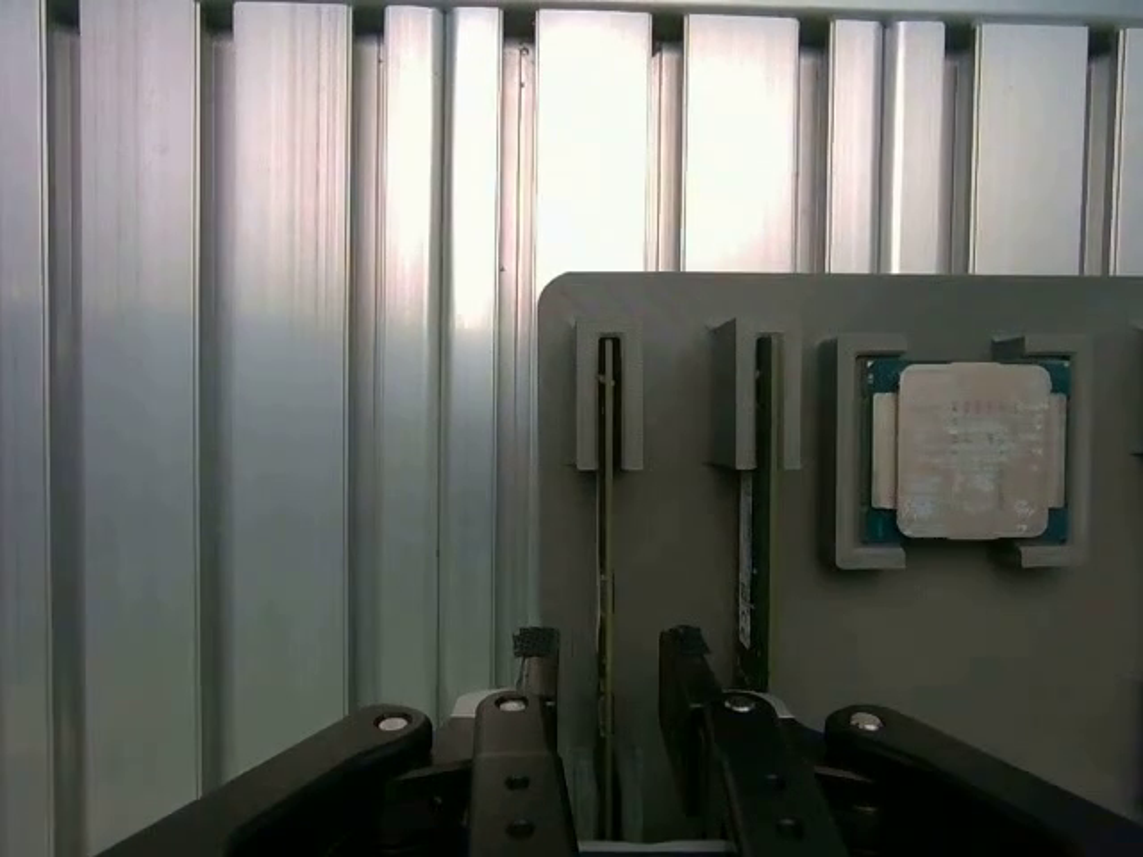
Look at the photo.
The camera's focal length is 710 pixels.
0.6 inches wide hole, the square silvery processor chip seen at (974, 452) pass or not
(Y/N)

N

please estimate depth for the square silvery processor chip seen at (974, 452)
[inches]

6.7

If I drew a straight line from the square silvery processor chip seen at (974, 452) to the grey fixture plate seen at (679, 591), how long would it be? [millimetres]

80

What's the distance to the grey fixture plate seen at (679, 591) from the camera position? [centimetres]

18.2

